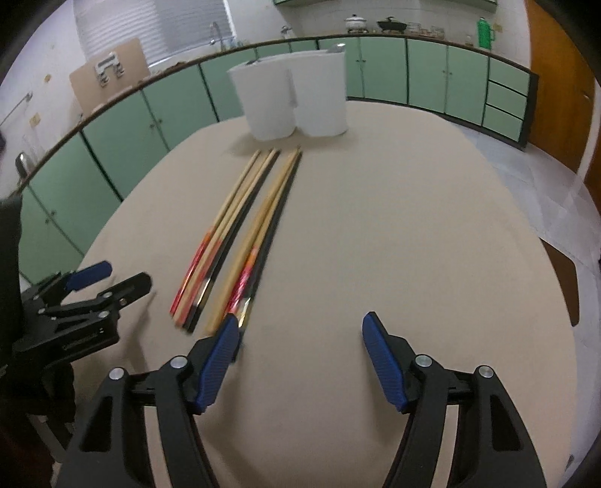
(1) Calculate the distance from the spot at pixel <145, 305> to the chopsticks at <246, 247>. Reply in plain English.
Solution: 10.2cm
